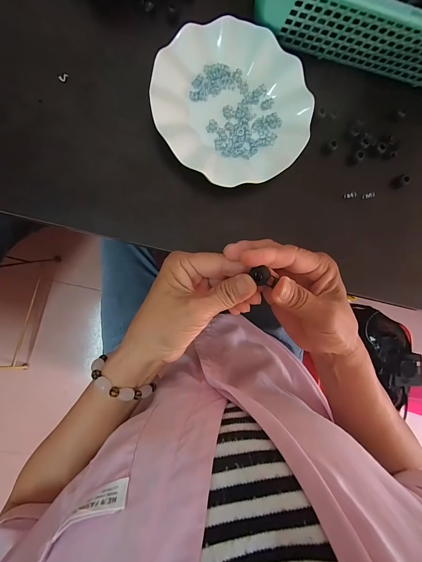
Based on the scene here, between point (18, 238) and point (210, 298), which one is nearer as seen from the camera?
point (210, 298)

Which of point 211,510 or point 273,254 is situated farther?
point 273,254

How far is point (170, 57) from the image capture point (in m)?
0.30

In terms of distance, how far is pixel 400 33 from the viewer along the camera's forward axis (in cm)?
29.1

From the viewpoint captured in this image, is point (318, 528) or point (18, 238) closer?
point (318, 528)

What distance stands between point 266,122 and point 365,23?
0.13 metres

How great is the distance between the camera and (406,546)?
0.14 m

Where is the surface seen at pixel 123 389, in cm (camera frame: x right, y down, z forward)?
(-7.3, 9.1, 23.0)

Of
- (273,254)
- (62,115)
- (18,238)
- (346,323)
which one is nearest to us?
(273,254)

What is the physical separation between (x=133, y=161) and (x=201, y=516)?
0.32 meters

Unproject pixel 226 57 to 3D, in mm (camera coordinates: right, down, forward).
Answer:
(18, -263, 323)

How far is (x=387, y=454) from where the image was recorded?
0.28 m

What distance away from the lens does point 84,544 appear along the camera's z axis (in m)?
0.15

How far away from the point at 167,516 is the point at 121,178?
0.989ft

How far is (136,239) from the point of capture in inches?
12.14

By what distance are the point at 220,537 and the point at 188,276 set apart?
16.2 cm

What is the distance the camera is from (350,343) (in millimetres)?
239

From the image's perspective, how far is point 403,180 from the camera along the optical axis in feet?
1.18

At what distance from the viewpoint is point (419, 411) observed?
1165 millimetres

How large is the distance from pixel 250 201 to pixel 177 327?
0.20m

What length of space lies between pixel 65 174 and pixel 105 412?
24.4 centimetres

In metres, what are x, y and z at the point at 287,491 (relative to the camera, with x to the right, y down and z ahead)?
(0.043, 0.119, 0.155)

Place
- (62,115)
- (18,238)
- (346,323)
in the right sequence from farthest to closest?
(18,238), (62,115), (346,323)
